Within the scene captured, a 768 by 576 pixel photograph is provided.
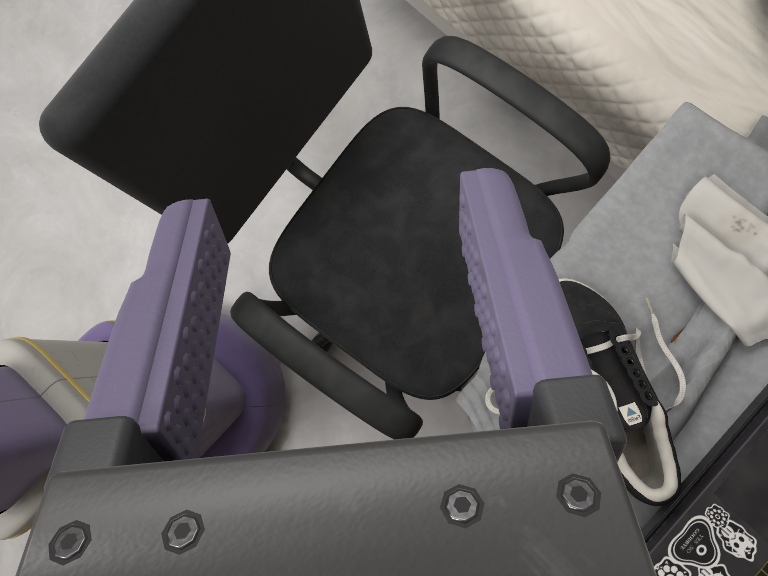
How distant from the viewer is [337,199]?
1075 mm

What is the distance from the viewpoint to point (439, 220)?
1.064m

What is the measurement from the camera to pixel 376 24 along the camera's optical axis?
1596 mm

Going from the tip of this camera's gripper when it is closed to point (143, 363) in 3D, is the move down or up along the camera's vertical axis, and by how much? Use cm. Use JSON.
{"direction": "down", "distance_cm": 2.9}

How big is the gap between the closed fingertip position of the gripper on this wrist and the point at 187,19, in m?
0.562

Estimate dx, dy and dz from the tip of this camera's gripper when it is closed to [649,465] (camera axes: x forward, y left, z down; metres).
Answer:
(0.591, -0.340, 0.237)

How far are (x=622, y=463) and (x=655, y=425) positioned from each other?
2.25 inches

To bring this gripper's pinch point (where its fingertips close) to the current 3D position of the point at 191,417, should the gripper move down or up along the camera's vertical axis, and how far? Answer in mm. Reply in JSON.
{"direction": "down", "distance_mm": 39}

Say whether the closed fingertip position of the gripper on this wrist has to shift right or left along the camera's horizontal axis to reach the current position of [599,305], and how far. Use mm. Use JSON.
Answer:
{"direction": "right", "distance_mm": 269}

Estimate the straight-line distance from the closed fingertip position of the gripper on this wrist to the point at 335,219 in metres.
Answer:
0.950

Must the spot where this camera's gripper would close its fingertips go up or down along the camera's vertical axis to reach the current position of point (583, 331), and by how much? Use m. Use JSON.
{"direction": "down", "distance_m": 0.068}

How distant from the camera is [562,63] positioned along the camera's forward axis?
114.8 centimetres

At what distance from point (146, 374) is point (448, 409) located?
142.8 centimetres

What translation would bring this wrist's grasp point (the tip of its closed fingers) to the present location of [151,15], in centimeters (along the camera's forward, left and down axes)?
(44.1, 21.9, -25.2)

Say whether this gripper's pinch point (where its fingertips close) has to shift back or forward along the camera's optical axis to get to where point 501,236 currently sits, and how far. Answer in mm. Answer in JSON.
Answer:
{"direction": "back", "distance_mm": 22}

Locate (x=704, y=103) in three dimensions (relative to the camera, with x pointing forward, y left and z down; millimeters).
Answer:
(1060, -587, -338)

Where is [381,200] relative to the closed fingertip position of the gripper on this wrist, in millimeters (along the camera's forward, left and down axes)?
(943, -5, -145)

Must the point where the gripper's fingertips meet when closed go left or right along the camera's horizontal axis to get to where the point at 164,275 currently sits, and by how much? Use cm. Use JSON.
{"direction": "left", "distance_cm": 3.1}

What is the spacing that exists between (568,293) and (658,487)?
0.248 meters

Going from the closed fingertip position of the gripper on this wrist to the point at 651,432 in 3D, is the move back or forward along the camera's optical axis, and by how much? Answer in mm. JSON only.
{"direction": "forward", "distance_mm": 570}
